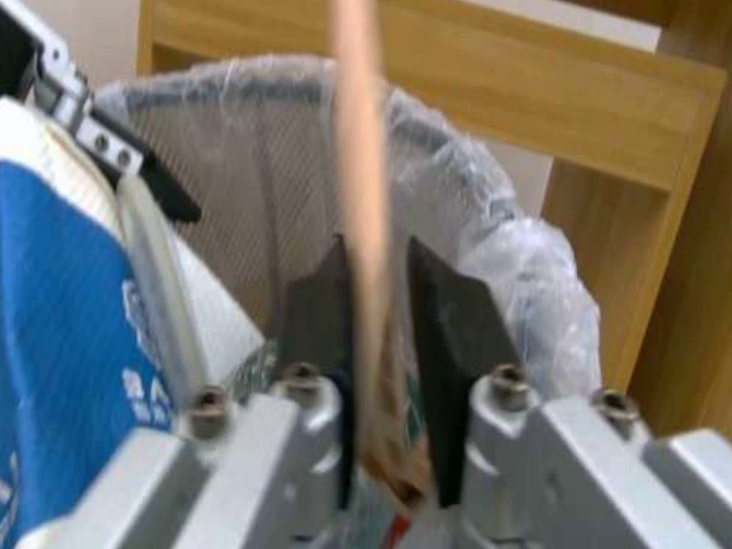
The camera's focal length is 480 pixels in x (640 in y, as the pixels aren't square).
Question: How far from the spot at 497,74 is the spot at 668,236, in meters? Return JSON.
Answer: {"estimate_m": 0.219}

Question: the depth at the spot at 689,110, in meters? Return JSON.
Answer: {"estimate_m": 0.472}

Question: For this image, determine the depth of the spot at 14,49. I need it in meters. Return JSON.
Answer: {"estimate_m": 0.159}

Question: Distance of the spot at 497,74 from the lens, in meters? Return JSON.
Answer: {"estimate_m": 0.479}

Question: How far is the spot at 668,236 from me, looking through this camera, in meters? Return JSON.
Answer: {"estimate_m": 0.504}

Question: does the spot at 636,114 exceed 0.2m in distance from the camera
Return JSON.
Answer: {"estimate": true}

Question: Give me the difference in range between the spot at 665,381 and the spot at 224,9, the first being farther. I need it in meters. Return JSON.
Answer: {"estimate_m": 0.125}

